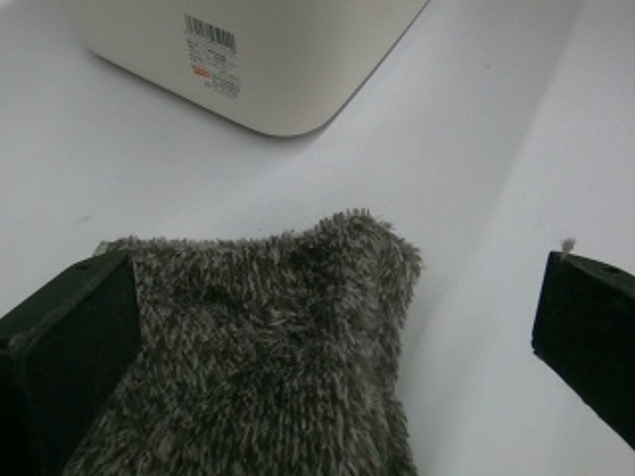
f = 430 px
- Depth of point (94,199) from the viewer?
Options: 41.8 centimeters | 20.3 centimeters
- 20.3 centimeters
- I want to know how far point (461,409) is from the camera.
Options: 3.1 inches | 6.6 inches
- 6.6 inches
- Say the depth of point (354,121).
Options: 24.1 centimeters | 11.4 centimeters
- 24.1 centimeters
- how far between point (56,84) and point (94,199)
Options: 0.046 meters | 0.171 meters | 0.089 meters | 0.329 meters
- 0.089 meters
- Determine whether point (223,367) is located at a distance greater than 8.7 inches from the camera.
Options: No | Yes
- No
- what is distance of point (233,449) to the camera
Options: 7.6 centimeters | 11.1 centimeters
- 11.1 centimeters
